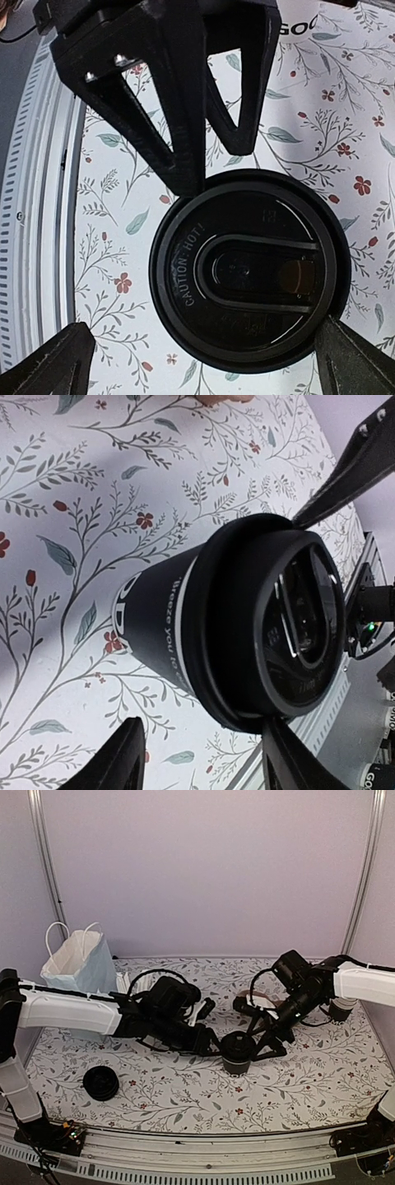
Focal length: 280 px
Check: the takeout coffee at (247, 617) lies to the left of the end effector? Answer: No
